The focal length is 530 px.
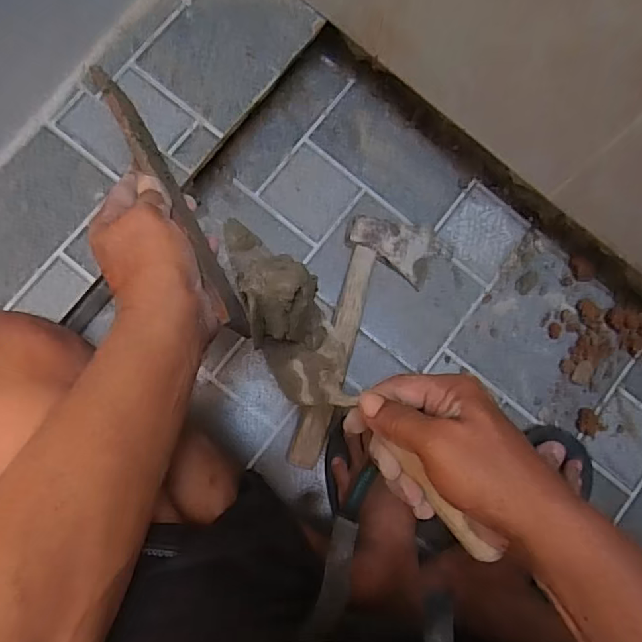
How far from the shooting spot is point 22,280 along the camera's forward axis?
568 millimetres

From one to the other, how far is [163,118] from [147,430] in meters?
0.428

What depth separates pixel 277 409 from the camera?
0.627 m

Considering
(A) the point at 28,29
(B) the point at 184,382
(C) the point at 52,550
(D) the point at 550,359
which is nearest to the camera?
(C) the point at 52,550

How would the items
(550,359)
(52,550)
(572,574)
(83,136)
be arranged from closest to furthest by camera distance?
(52,550), (572,574), (83,136), (550,359)

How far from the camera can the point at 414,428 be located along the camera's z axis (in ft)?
1.014

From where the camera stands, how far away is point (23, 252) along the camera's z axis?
57.4cm

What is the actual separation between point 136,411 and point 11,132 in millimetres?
445

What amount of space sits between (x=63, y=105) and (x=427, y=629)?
63.5cm

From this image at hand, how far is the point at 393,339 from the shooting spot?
0.649 meters

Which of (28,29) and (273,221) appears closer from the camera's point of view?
(28,29)

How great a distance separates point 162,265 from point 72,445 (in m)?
0.120

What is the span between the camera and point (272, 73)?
627 mm

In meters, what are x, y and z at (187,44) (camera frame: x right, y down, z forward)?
(-0.151, -0.312, 0.630)

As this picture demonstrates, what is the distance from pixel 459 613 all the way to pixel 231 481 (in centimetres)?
25.4

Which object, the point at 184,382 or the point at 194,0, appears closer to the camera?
the point at 184,382

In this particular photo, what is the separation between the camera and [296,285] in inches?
12.82

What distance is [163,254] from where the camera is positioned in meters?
0.335

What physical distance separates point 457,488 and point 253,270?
176 mm

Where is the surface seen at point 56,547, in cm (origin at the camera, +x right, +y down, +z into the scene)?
(-12.5, 10.7, 24.3)

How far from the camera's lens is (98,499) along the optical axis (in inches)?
10.37

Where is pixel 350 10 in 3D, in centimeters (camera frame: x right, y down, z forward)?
(3.2, -33.9, 61.2)

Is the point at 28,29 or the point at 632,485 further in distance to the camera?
the point at 632,485
